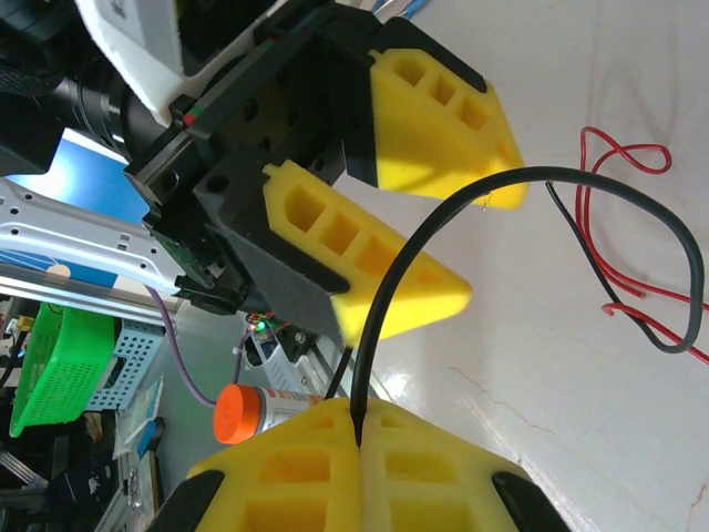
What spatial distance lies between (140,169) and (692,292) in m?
0.273

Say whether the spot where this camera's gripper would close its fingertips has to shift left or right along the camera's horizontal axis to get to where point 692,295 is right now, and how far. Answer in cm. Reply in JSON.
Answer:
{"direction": "right", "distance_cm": 18.4}

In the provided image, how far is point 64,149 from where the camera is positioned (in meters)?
0.640

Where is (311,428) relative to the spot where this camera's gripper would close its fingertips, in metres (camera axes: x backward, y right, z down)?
(0.016, -0.009, -0.005)

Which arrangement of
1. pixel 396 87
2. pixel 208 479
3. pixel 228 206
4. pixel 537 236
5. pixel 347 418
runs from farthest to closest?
pixel 537 236
pixel 396 87
pixel 228 206
pixel 347 418
pixel 208 479

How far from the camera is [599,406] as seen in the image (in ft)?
0.893

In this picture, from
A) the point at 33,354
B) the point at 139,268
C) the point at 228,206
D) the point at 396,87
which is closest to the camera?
the point at 228,206

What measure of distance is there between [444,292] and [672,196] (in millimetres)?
249

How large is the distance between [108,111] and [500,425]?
0.307 meters

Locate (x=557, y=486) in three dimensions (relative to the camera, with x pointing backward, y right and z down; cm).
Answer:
(-27.7, 13.2, 14.1)

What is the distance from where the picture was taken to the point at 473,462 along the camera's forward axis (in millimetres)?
66

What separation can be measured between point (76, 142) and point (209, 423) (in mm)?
462

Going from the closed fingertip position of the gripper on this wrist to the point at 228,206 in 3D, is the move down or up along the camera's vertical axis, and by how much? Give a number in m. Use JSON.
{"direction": "up", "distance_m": 0.049}

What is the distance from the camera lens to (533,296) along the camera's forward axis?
0.327 m

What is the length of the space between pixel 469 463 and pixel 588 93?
0.364 metres

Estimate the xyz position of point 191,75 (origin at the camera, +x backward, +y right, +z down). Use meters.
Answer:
(-0.137, -0.051, -0.060)

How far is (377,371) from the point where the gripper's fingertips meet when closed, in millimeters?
337

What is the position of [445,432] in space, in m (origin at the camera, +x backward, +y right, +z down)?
(-0.077, 0.017, 0.029)

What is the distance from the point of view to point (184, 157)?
126 mm

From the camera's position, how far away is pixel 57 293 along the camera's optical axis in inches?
27.89

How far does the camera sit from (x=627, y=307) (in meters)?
0.277

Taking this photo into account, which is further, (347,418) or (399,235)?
(399,235)

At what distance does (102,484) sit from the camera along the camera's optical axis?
310.8 centimetres

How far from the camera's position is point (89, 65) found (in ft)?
0.511

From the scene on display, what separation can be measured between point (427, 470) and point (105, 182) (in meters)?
0.758

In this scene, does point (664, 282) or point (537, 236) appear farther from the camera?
point (537, 236)

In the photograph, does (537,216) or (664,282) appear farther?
(537,216)
